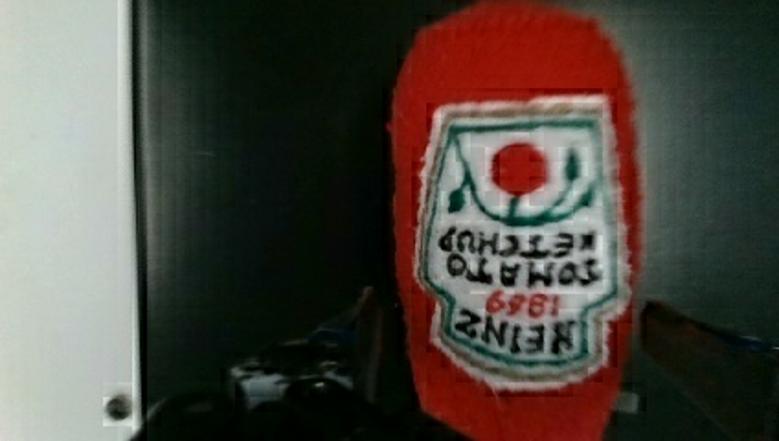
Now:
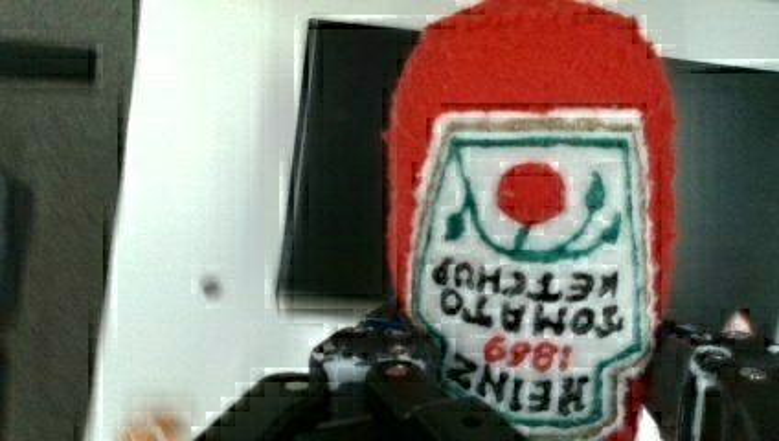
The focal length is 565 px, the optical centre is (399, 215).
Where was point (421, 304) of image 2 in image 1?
moved
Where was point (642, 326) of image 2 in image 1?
moved
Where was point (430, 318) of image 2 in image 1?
moved
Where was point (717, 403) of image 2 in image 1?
on the gripper
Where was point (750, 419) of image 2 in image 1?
on the gripper
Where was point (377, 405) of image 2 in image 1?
on the gripper
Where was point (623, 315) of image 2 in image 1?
moved
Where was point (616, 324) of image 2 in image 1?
moved
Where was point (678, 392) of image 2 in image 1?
on the gripper
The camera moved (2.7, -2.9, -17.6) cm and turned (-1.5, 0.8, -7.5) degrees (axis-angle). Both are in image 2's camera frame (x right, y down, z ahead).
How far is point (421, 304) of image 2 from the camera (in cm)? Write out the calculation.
Match in image 1: it moved, so can't triangulate
Estimated depth ≈ 12.9 cm
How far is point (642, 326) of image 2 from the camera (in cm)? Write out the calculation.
Match in image 1: it moved, so can't triangulate
Estimated depth ≈ 12.9 cm
